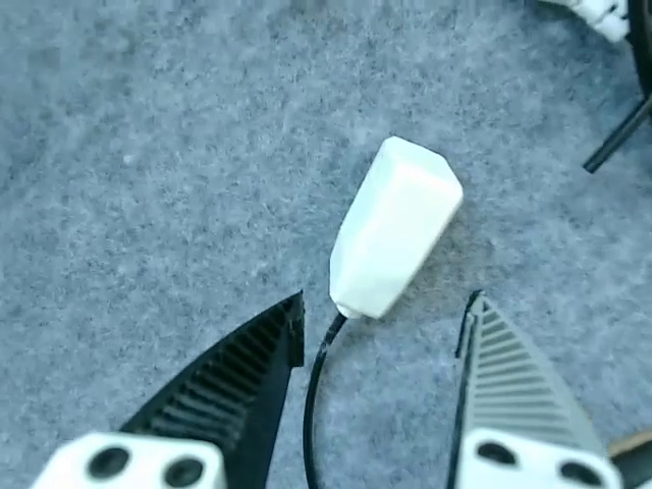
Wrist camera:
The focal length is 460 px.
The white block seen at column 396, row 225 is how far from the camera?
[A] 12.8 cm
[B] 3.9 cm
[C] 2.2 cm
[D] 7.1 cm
[A] 12.8 cm

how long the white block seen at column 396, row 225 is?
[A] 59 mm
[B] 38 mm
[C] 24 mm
[A] 59 mm

